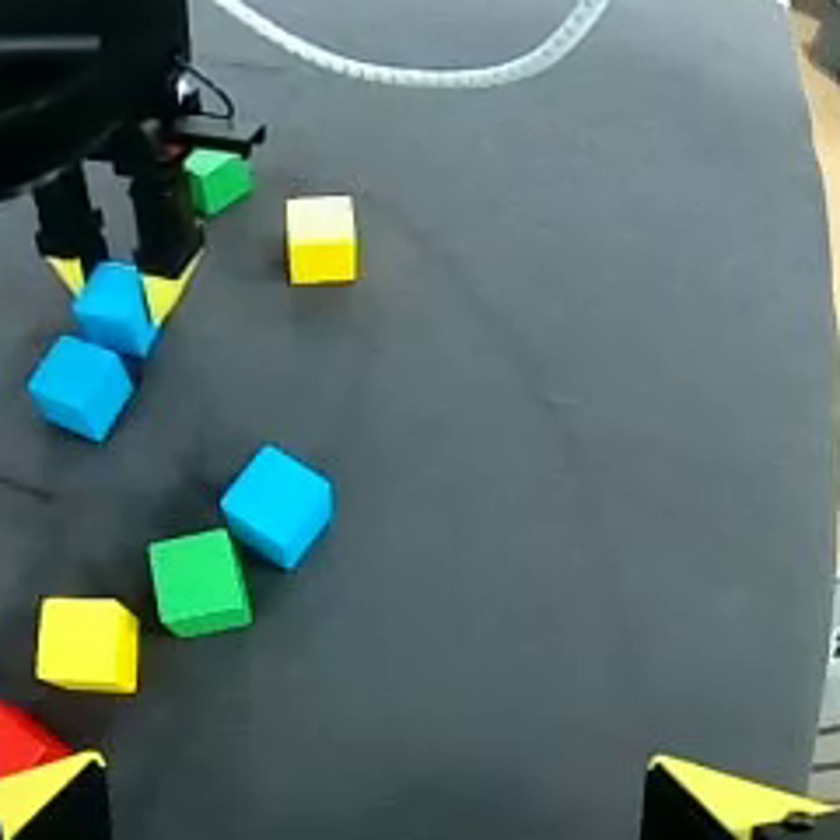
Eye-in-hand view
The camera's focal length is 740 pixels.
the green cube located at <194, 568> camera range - 25.7 centimetres
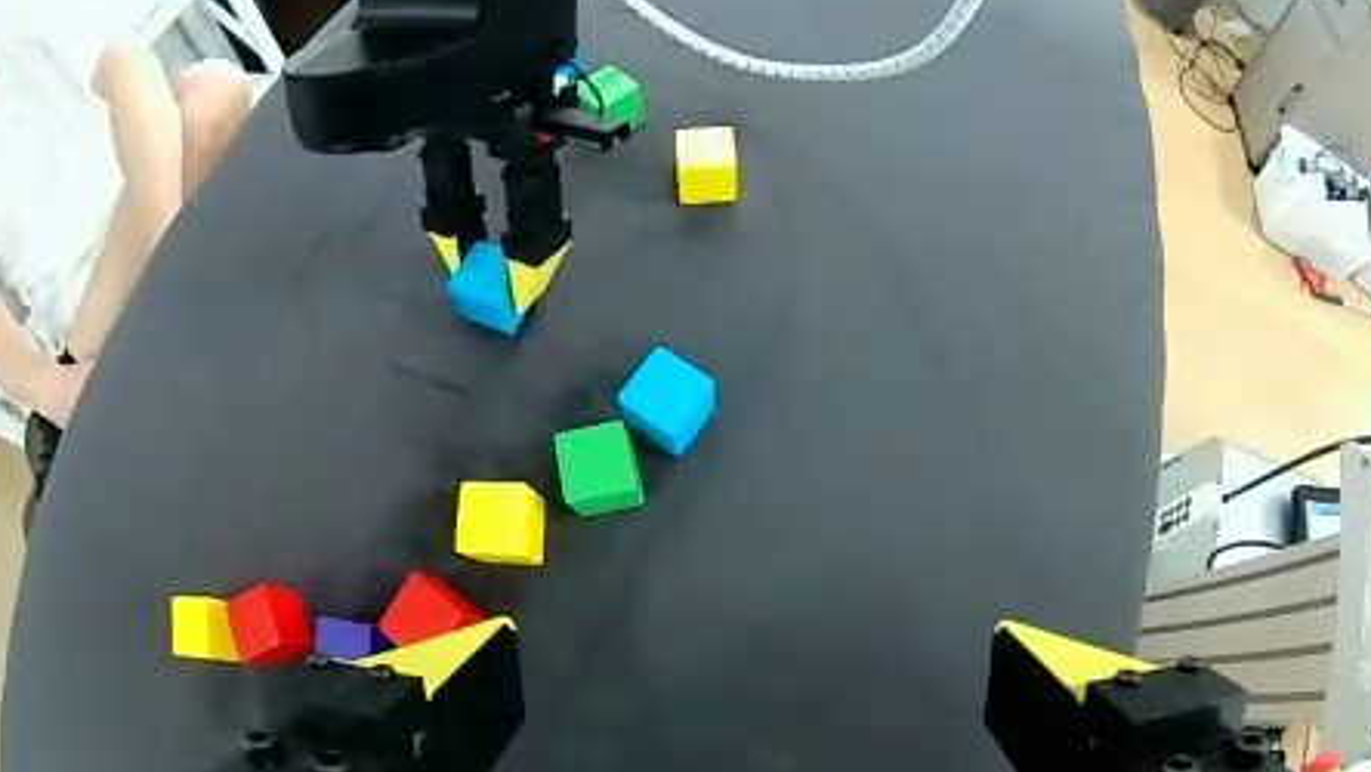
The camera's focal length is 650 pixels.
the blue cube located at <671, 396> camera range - 26.7 centimetres
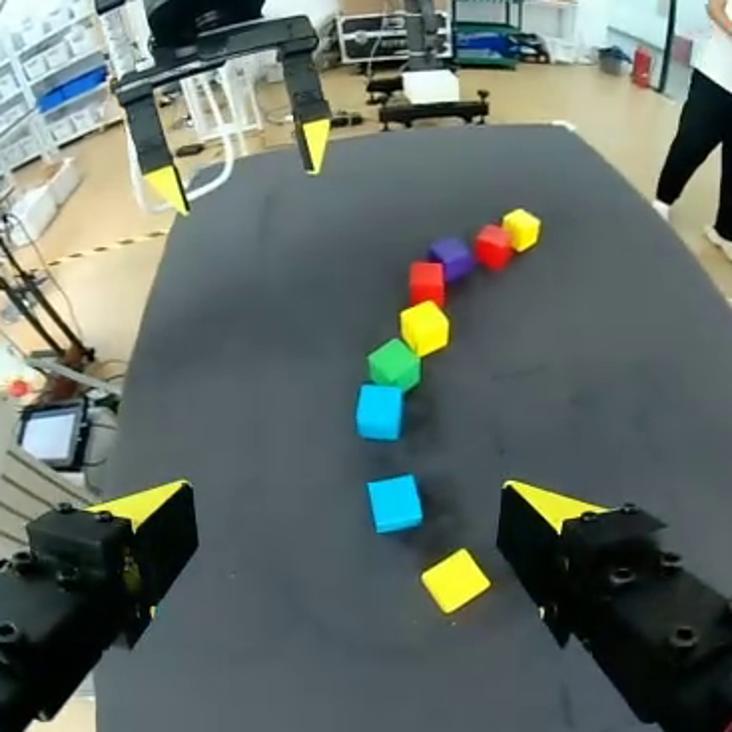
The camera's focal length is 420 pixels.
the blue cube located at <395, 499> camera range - 25.8 centimetres
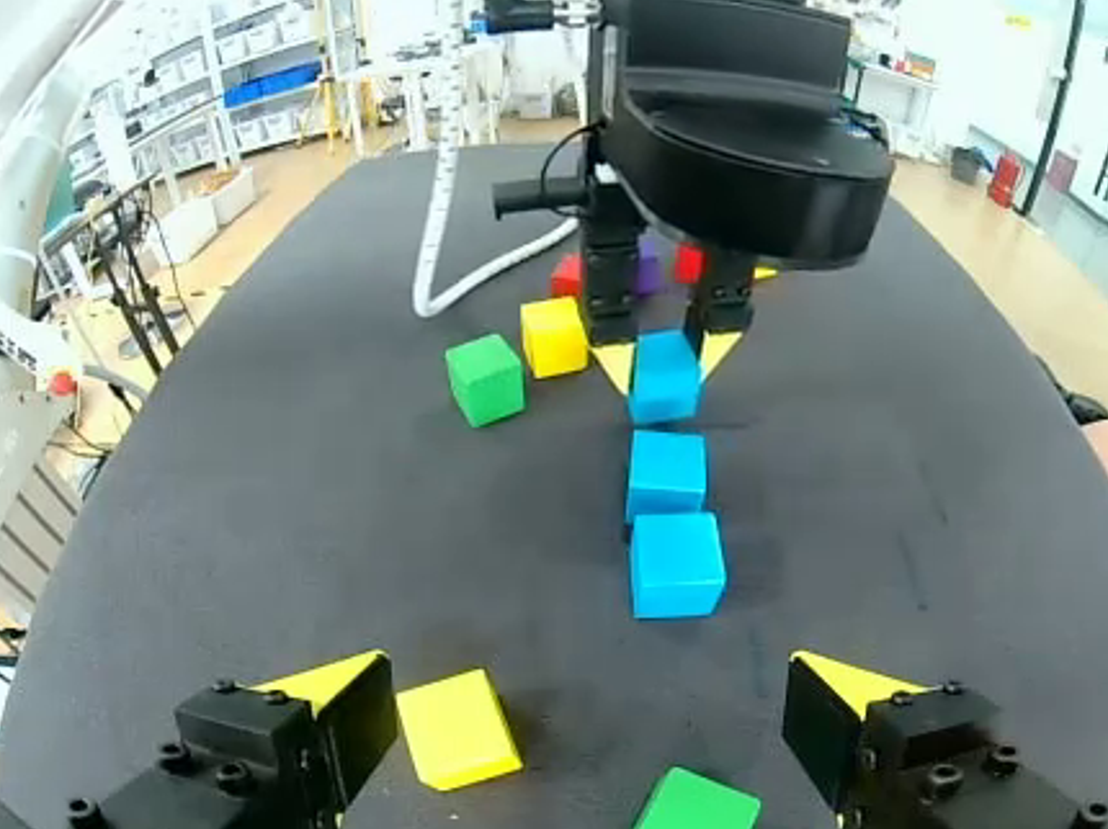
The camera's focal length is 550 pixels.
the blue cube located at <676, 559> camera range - 18.9 centimetres
